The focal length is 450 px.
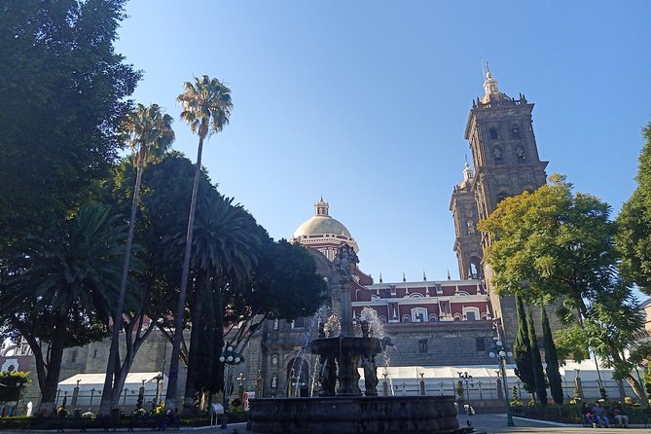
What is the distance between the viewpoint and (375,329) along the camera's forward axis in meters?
41.2

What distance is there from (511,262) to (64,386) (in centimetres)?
3656

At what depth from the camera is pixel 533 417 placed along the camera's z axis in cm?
2533

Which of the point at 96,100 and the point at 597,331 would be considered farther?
the point at 597,331

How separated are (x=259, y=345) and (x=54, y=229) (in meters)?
25.9

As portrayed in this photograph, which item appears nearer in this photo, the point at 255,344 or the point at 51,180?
the point at 51,180

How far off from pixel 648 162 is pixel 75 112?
25461 millimetres

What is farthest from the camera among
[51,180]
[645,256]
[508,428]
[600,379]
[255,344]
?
[255,344]

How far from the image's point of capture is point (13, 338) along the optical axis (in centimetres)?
2711

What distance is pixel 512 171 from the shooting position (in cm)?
4616

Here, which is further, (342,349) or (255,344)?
(255,344)

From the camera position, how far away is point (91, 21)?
14594mm

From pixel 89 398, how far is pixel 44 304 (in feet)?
73.3

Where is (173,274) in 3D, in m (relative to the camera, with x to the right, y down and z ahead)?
(-9.00, 3.43, 26.88)

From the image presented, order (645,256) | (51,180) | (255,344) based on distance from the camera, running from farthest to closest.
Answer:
(255,344) > (645,256) > (51,180)

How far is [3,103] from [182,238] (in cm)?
1431

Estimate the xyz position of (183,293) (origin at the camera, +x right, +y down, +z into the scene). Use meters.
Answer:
(-7.30, 3.93, 23.31)

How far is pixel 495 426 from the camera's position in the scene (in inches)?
786

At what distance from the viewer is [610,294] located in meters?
22.5

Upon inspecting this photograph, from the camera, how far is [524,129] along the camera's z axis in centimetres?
4800

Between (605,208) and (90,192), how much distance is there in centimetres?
2465

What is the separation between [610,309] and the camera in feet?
70.3

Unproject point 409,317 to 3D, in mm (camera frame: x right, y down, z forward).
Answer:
(9049, 10890, 49031)
